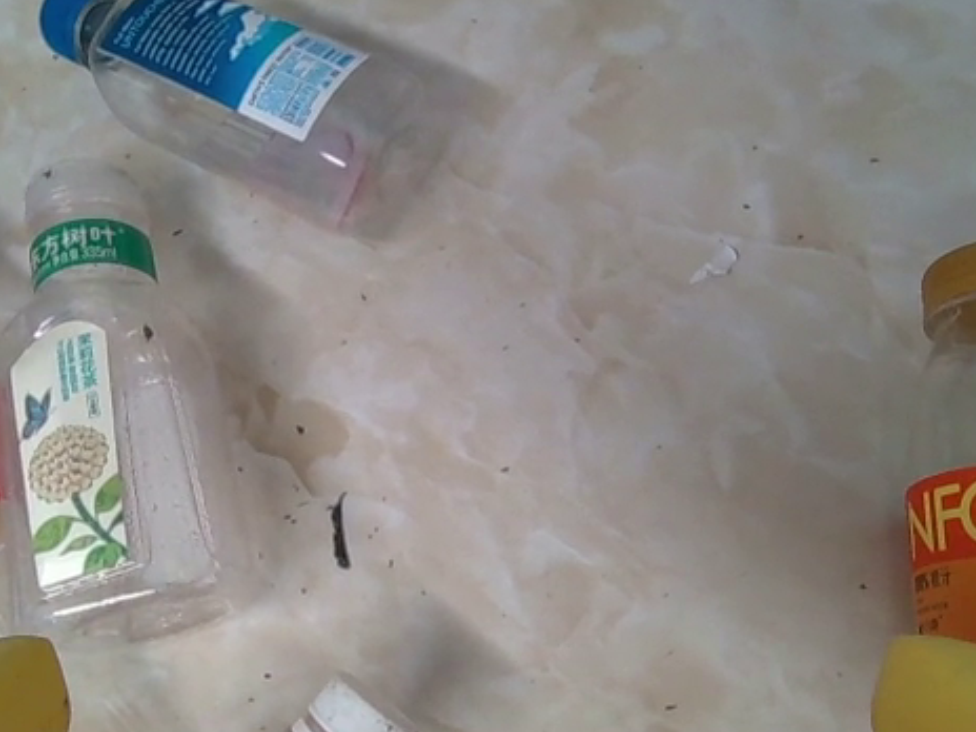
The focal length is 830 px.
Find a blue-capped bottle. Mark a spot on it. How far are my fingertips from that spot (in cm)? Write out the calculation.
Where the fingertips would meet: at (473, 679), depth: about 9.3 cm
Blue-capped bottle: at (278, 106), depth: about 27.2 cm
Forward = object depth - fingertip depth = 27.2 - 9.3 = 17.9 cm
Right of the fingertips: about -6.3 cm
Down from the fingertips: about -12.1 cm
Total distance = sqrt(forward^2 + right^2 + down^2) = sqrt(17.9^2 + (-6.3)^2 + (-12.1)^2) = 22.5 cm
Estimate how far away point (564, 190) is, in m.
0.31
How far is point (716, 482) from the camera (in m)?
0.27
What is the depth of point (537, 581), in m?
0.26
